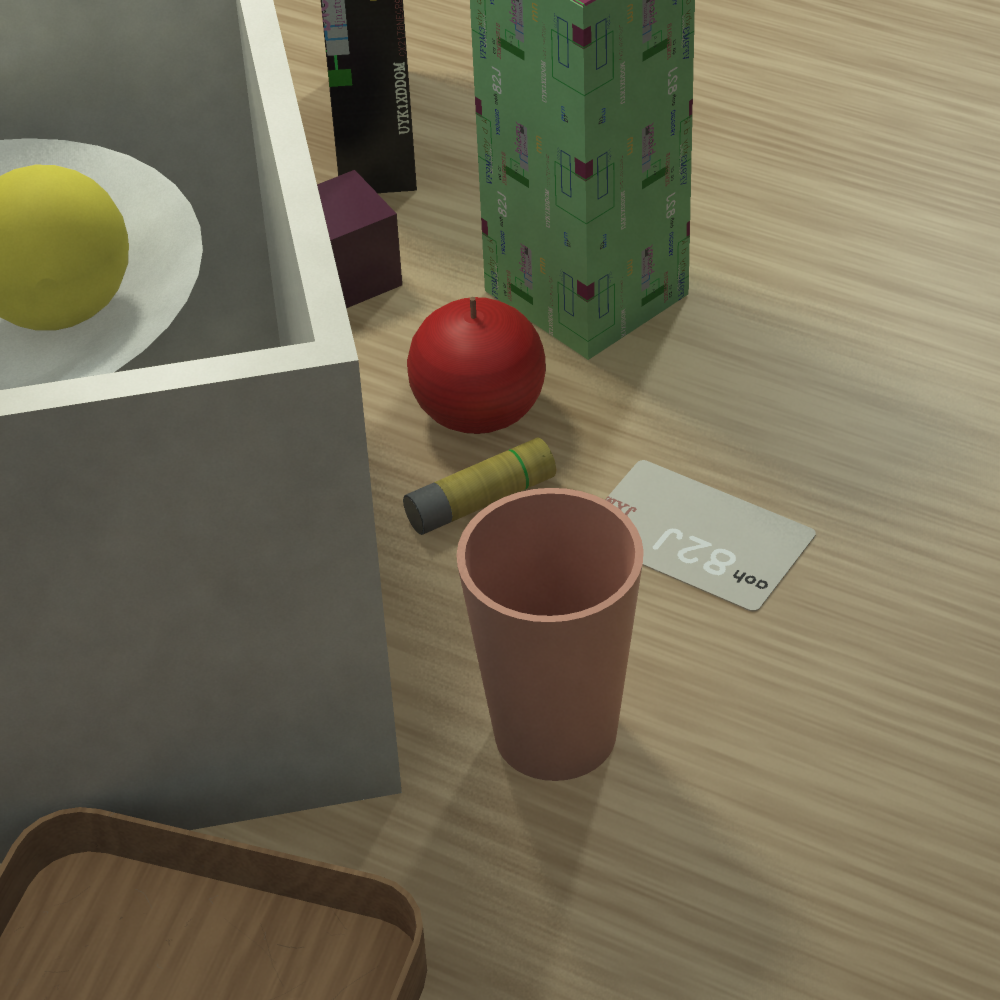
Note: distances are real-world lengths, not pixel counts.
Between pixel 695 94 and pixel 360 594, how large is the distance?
1.586ft

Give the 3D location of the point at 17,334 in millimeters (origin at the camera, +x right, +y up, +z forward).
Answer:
(-177, 61, 927)

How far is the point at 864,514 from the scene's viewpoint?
3.479 feet

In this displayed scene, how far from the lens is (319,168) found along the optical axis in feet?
4.083

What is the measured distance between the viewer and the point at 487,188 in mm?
1125

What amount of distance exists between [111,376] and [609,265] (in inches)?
13.89

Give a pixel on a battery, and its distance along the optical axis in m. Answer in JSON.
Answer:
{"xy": [479, 486], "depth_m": 1.058}

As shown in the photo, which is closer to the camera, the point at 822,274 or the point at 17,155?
the point at 17,155

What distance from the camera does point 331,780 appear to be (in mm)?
950

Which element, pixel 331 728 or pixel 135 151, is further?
pixel 135 151

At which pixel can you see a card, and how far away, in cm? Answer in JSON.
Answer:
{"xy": [709, 535], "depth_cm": 105.4}

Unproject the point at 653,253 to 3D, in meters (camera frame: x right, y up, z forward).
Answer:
(0.069, 0.110, 1.128)

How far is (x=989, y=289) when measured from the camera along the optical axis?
1.161 metres

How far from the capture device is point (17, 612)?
85.7 cm

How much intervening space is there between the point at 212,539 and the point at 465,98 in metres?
0.489

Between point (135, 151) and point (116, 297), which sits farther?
point (135, 151)

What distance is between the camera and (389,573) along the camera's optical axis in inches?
41.17

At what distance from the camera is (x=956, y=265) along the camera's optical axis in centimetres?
117.4

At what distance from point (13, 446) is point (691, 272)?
17.87 inches
